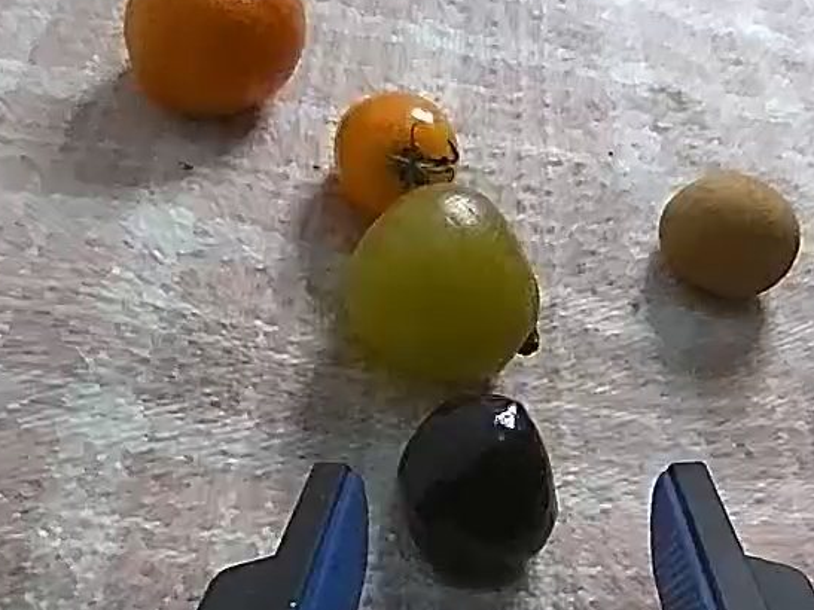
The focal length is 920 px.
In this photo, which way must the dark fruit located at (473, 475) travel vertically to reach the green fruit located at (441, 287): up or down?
Up
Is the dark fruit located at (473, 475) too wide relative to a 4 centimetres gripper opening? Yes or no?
No
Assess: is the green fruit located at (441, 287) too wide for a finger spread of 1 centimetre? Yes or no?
Yes
